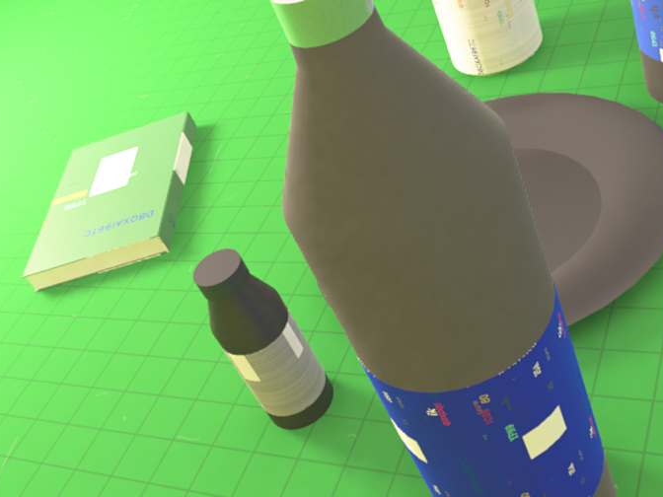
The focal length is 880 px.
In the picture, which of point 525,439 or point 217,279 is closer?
point 525,439

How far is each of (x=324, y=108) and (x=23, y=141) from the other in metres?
0.851

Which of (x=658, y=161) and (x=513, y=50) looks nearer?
(x=658, y=161)

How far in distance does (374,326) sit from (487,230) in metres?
0.057

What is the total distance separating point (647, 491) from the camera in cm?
44.5

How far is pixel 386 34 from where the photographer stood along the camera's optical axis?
11.25 inches

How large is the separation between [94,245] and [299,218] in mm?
509

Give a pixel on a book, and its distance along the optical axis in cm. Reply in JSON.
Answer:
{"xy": [114, 203], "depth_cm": 81.8}

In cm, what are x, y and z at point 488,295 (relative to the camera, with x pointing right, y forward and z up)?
(5.6, 31.3, -1.7)

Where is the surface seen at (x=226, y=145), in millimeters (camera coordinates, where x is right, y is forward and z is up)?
(-103, 863, 101)

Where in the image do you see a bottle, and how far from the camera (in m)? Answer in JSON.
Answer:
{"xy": [262, 341], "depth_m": 0.513}

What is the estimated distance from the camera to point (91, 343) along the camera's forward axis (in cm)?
71.0

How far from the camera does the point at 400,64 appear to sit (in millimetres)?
284

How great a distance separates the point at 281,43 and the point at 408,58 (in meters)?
0.719

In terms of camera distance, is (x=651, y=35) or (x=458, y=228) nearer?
(x=458, y=228)

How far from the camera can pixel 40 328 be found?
75.1 centimetres

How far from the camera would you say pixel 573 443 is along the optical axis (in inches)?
15.09

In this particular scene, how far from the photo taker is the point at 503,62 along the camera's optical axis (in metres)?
0.762

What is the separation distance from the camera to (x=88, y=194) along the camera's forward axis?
85.0 centimetres
